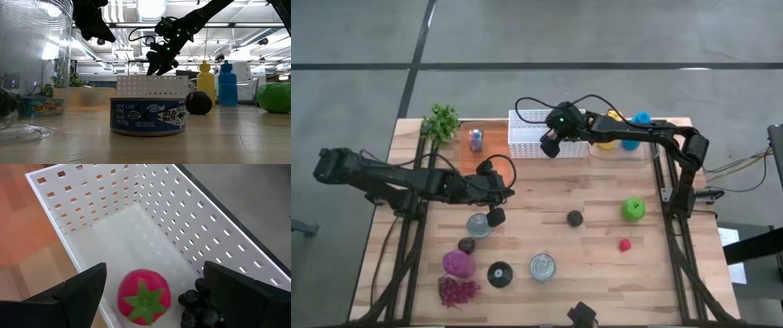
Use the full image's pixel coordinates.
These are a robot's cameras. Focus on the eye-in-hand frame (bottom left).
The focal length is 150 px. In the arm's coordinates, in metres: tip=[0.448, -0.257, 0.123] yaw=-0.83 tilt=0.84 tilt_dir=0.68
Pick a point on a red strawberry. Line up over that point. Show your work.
Red strawberry: at (144, 296)
Going straight down, the gripper lands at: (152, 283)
Gap right in the image ≈ -0.008 m
Gap up in the image ≈ -0.013 m
Image right, in the arm's axes = (cos(yaw), sin(yaw)) = (cos(-0.83), sin(-0.83)) = (0.675, -0.738)
Image up, in the arm's axes = (-sin(yaw), cos(yaw)) = (0.738, 0.675)
Move = gap right × image right + gap up × image up = -0.008 × (0.675, -0.738) + (-0.013) × (0.738, 0.675) = (-0.015, -0.003) m
Goal = tip + move = (0.448, -0.257) + (-0.015, -0.003) = (0.433, -0.260) m
Length of the move = √((-0.015)² + (-0.003)²) = 0.015 m
Lined up before the move (within 0.02 m)? 0.015 < 0.02, so yes
